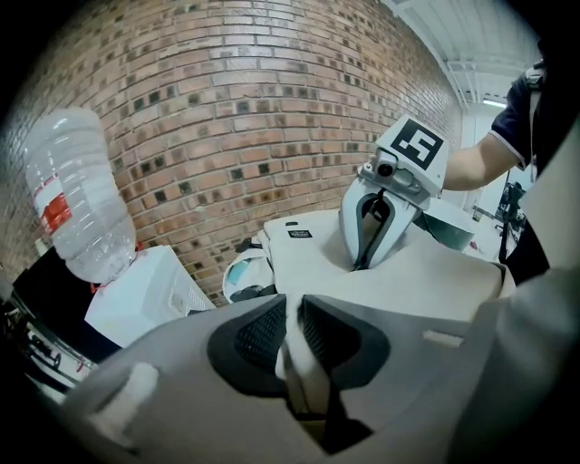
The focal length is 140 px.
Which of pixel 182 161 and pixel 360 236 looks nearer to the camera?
pixel 360 236

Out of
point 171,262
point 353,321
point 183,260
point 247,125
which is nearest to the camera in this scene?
point 353,321

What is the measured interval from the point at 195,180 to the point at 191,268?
16.87 inches

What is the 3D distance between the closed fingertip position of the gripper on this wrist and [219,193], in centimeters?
51.6

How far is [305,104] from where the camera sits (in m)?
0.447

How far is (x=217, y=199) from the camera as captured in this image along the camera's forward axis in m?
0.499

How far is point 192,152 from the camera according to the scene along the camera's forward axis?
380mm

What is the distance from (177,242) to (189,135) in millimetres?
434

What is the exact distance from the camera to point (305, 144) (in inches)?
21.05

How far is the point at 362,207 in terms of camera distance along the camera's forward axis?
16.7 centimetres

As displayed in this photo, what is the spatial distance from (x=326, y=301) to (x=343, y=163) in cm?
73.0

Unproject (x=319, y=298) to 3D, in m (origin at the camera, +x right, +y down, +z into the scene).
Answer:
(0.022, 0.056, 0.101)

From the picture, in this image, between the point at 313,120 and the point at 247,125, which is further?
the point at 313,120

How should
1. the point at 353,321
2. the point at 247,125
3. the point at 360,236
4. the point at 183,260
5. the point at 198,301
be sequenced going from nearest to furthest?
1. the point at 353,321
2. the point at 360,236
3. the point at 247,125
4. the point at 198,301
5. the point at 183,260

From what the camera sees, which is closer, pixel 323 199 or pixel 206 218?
pixel 206 218

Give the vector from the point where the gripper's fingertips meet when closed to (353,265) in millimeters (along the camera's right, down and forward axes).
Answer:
(66, -9, 42)

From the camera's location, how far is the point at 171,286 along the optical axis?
0.333 m

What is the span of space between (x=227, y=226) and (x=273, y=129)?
0.441 m

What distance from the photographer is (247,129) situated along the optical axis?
0.421m

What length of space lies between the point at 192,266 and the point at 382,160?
0.788m

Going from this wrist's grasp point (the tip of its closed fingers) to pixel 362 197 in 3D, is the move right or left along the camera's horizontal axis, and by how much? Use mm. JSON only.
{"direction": "right", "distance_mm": 84}

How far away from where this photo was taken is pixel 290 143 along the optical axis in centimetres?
50.9

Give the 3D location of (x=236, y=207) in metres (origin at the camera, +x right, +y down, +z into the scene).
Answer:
(-0.233, -0.090, 0.546)

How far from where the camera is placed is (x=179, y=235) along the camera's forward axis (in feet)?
1.600

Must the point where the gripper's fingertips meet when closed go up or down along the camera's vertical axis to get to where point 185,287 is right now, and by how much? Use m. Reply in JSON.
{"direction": "down", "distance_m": 0.165}

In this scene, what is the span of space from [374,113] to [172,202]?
1.102 meters

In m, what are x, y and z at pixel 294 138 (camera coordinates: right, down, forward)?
(0.010, -0.376, 0.503)
